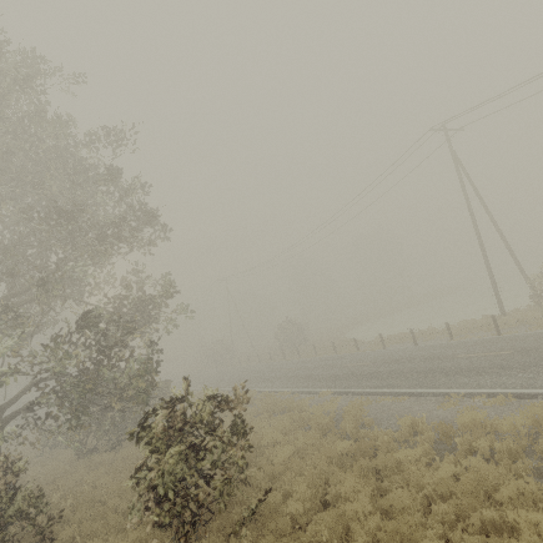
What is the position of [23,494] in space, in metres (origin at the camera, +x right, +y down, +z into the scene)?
(-5.95, 5.38, 9.31)

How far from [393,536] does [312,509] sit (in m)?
2.30

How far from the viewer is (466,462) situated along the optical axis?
287 inches

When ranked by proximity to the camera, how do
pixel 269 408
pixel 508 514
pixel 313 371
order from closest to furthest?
pixel 508 514 → pixel 269 408 → pixel 313 371

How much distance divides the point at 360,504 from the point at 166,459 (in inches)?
140

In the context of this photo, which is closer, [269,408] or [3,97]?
[3,97]

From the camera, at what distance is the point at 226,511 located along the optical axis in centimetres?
801

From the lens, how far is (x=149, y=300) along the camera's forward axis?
1723 cm

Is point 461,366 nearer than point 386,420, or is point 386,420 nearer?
point 386,420

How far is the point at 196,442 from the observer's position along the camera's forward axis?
7770mm

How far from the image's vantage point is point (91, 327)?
13.3 meters

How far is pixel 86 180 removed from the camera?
1617cm

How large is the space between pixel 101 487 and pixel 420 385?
11.7 metres

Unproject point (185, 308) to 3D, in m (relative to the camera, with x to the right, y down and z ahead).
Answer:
(-3.90, 1.76, 17.98)

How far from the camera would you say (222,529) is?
8.57 m

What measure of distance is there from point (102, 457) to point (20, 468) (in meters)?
7.22

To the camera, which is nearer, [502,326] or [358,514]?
[358,514]

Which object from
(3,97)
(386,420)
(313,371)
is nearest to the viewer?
(386,420)

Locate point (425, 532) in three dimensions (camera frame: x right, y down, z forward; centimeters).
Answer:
(233, 398, 594)

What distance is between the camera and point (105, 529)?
9793mm
